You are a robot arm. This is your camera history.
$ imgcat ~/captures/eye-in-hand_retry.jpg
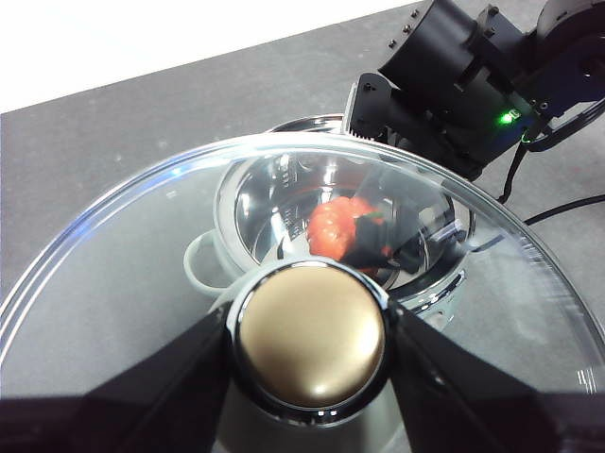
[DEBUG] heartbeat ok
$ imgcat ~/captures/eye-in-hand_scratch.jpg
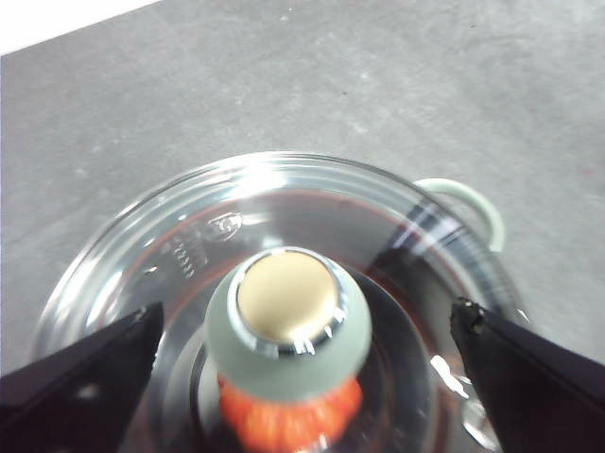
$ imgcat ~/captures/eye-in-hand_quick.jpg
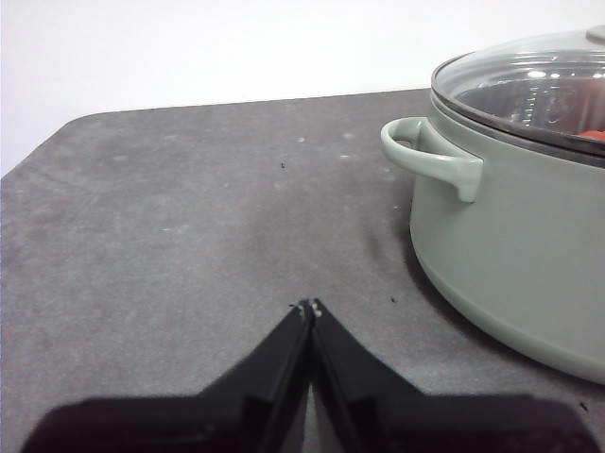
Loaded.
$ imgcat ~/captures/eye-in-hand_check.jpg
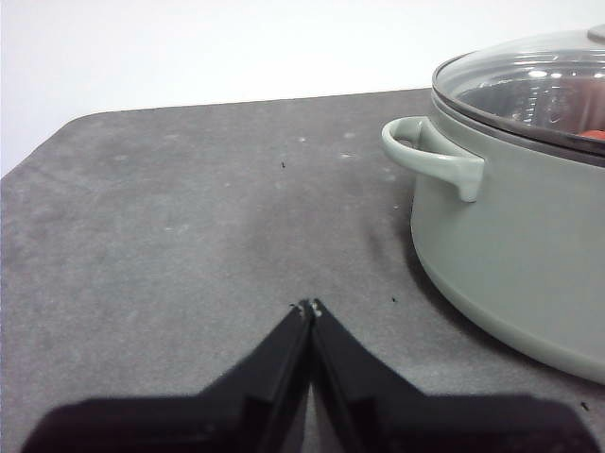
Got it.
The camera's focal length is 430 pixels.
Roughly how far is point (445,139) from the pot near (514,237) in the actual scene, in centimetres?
6.7

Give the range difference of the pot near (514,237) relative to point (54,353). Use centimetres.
-6.2

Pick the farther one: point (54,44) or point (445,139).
point (54,44)

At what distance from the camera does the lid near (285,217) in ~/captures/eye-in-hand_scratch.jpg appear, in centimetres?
28.1

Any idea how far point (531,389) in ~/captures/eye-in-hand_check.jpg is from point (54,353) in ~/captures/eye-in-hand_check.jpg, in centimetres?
29.5

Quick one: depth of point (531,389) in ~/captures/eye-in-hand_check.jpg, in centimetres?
24.2

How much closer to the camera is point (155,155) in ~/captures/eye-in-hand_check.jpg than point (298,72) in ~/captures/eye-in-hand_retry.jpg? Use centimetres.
19.2

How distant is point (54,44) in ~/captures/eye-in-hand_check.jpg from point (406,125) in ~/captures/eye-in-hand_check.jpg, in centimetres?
65.6

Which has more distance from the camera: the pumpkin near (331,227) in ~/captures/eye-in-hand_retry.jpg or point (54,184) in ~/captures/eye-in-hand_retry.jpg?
point (54,184) in ~/captures/eye-in-hand_retry.jpg

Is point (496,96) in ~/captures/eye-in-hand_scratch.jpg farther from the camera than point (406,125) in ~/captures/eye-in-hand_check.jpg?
Yes.

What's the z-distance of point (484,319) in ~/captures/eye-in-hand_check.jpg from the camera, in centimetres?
25.7

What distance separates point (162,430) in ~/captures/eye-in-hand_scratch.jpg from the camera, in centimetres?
27.2

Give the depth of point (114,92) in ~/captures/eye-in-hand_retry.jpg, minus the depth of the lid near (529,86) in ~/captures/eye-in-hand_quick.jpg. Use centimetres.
40.8

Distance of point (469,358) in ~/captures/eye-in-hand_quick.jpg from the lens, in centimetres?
26.3

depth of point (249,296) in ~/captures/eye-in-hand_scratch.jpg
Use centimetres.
16.6

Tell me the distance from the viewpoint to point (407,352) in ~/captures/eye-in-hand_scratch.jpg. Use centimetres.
29.7

